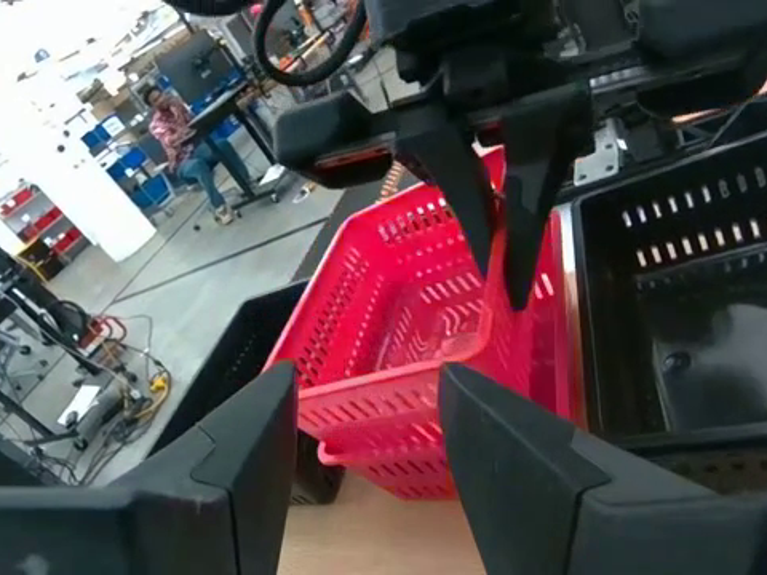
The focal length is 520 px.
- You're trying to reach the black slotted basket at 703,233. Move left or right?
- right
- You're trying to reach the red basket at 398,313. Move left or right?
- right
- How far in front of the tool tip does the red basket at 398,313 sit along the gripper's axis, ignoring sideways offset? Report lengths in centimeters.
- 20.9 cm
- Quick check: fingertips to the black slotted basket at 703,233, along the approach axis, how far? Report lengths in centimeters.
- 15.4 cm
